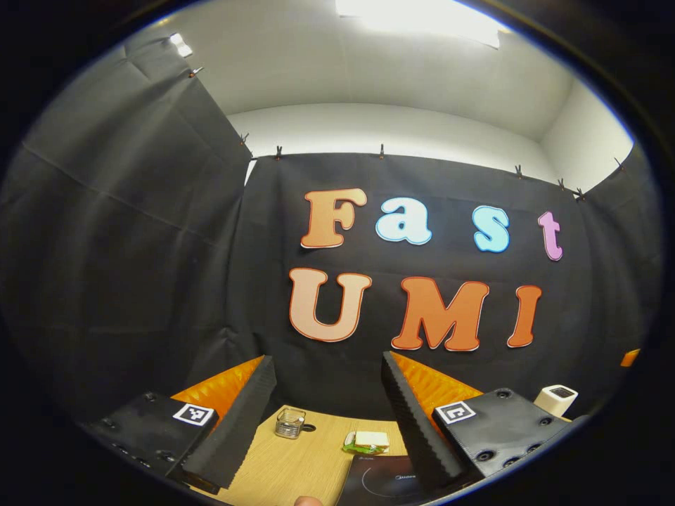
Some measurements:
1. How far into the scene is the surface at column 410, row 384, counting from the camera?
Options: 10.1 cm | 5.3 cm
10.1 cm
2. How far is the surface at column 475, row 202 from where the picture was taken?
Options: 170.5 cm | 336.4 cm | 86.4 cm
86.4 cm
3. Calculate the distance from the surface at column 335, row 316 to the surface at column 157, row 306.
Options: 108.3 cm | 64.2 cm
64.2 cm
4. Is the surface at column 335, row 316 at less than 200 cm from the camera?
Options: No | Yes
Yes
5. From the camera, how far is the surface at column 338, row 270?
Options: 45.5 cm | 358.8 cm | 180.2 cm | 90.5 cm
90.5 cm
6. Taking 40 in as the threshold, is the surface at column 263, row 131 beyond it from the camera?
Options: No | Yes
Yes
